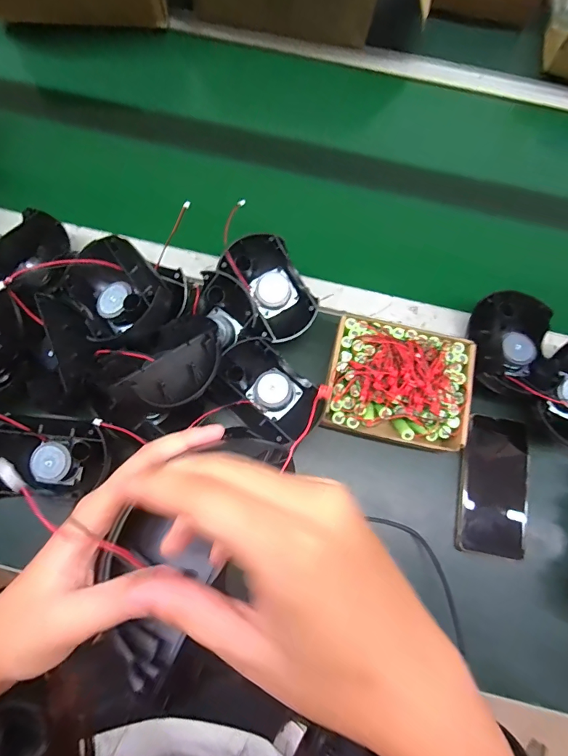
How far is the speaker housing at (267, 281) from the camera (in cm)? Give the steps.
Edge pixels: (239, 238), (303, 334)
True size parallel to the image plane ≈ 14.5 cm
Apparent size = √((303 − 239)² + (334 − 238)²) = 115 px
Focal length ≈ 400 px
Depth = focal length × true size ÷ apparent size = 400 × 14.5 ÷ 115 = 50.4 cm
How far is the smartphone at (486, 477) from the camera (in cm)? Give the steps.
Edge pixels: (502, 418), (490, 555)
True size parallel to the image plane ≈ 16.7 cm
Apparent size = √((502 − 490)² + (555 − 418)²) = 138 px
Depth = focal length × true size ÷ apparent size = 400 × 16.7 ÷ 138 = 48.4 cm
